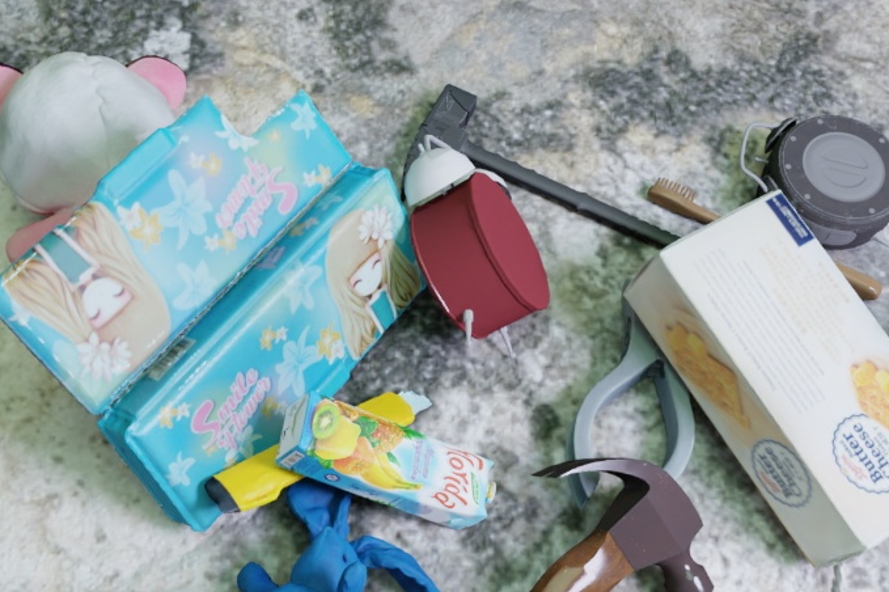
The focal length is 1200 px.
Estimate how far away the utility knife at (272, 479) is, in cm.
69.9
